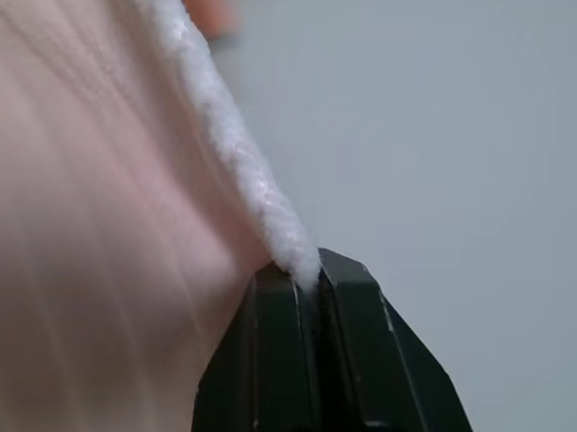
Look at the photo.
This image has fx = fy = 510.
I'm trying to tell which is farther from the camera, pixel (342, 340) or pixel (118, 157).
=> pixel (118, 157)
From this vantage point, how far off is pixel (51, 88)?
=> 94mm
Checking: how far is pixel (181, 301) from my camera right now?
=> 110mm
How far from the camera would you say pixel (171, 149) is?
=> 96mm
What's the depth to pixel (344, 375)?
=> 65mm
